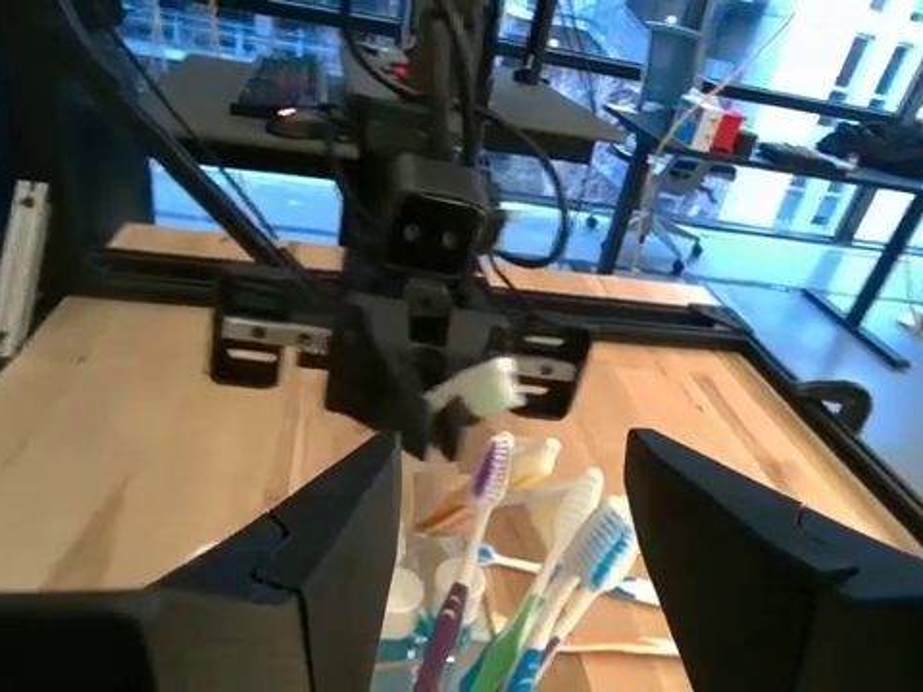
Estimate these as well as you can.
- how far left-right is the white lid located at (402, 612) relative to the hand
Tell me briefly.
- Roughly 3.7 cm to the left.
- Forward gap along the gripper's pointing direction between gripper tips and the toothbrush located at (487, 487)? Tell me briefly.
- The toothbrush located at (487, 487): 11.9 cm.
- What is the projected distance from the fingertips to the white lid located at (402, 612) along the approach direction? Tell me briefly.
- Around 10.7 cm forward.
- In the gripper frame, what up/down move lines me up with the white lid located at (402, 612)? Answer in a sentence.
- The TCP, moving up or down in gripper coordinates to center on the white lid located at (402, 612), needs to go 13.9 cm down.
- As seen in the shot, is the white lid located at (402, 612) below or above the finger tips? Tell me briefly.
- The white lid located at (402, 612) appears below the finger tips in the shot.
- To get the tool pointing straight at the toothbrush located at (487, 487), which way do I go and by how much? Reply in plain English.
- 0.2 cm to the left and 8.5 cm down, then it's aligned.
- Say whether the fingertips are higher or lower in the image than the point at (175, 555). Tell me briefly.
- In the image, the fingertips appear higher than the point at (175, 555).
